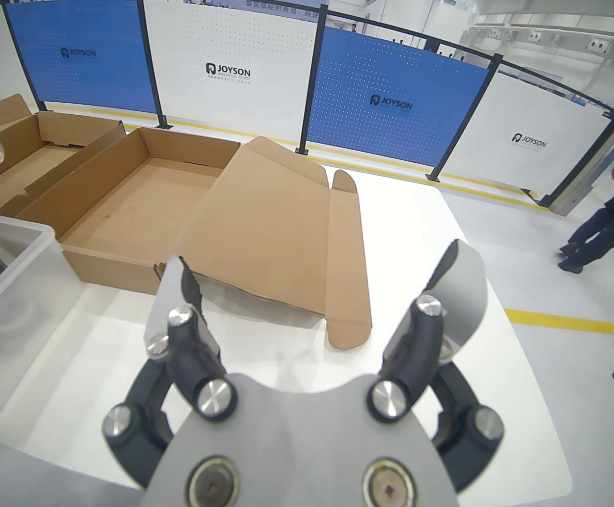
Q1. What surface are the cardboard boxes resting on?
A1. A white table

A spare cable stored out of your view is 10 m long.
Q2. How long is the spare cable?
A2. 10 m

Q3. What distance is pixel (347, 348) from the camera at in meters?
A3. About 0.27 m

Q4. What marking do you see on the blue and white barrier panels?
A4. They carry a logo with the word JOYSON.

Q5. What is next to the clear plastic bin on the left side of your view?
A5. An open cardboard box

